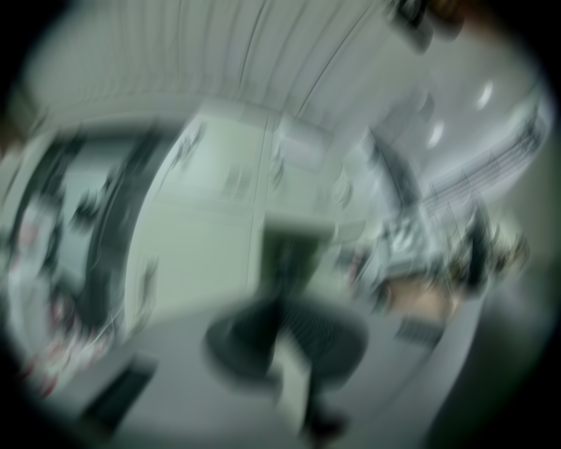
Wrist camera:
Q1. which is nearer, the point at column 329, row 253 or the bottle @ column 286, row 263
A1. point at column 329, row 253

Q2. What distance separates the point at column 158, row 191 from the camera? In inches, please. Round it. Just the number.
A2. 11

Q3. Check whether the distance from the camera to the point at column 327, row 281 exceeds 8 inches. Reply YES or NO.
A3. YES

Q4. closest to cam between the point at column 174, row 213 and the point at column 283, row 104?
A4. point at column 174, row 213

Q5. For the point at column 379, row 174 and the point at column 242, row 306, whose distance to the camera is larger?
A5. point at column 379, row 174

